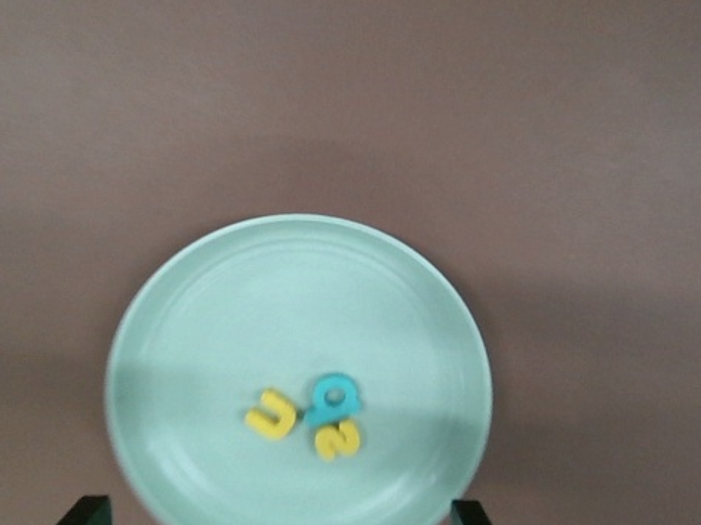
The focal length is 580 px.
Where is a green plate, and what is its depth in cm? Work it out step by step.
Location: (279, 301)
Opposite edges: (105, 396), (491, 396)
Apparent size = 491 - 105 = 386 px
Physical size ≈ 20.0 cm
Distance from the camera = focal length · physical size / apparent size = 580 · 20.0 / 386 = 30.1 cm
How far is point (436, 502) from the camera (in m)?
0.315
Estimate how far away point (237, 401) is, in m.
0.319
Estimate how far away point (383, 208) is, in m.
0.302
